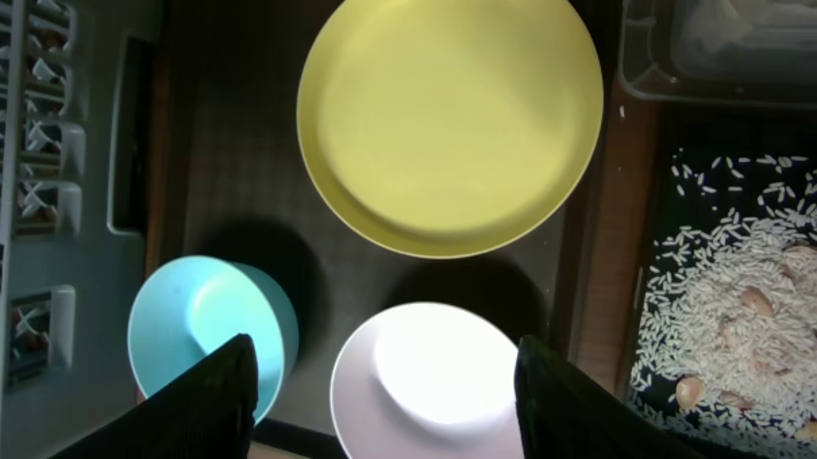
What's the left-right, up-down, front-back correction to get the jaws on the yellow plate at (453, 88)? -> Move 4.5 cm right, 2.8 cm up and 21.6 cm forward.
